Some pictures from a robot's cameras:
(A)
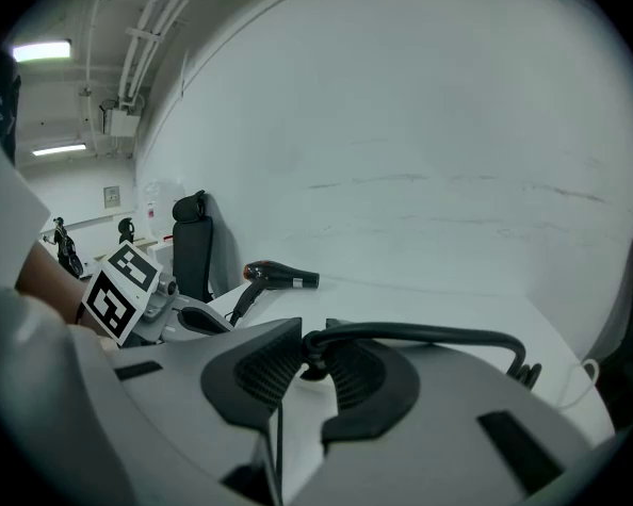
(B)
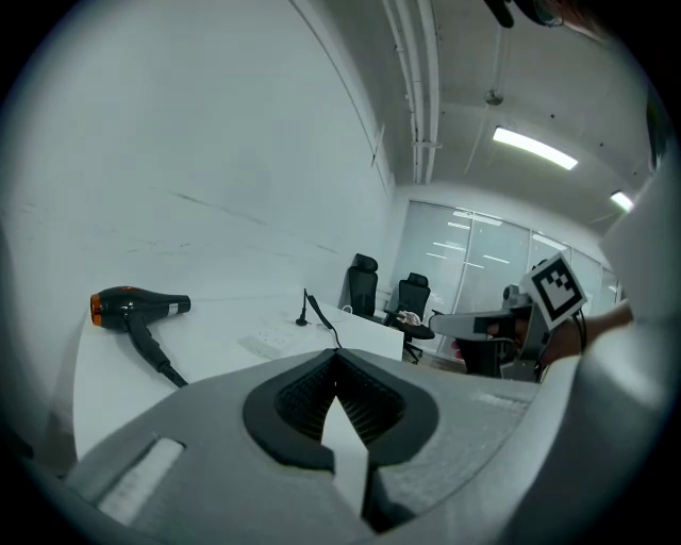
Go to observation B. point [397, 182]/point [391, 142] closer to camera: Point [391, 142]
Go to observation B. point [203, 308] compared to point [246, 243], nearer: Point [203, 308]
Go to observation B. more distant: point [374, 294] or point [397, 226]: Point [397, 226]
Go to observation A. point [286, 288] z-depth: 48.0 cm
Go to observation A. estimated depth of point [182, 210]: 76.2 cm
